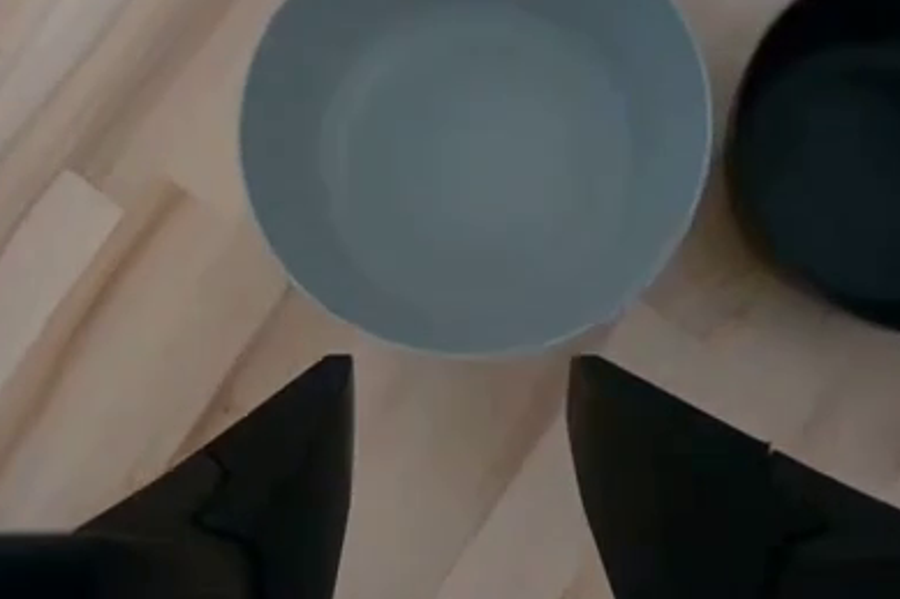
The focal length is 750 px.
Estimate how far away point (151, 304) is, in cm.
37.6
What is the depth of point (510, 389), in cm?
35.8
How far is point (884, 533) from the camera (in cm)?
5.9
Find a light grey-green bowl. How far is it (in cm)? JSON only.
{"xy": [468, 116], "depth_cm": 34.5}
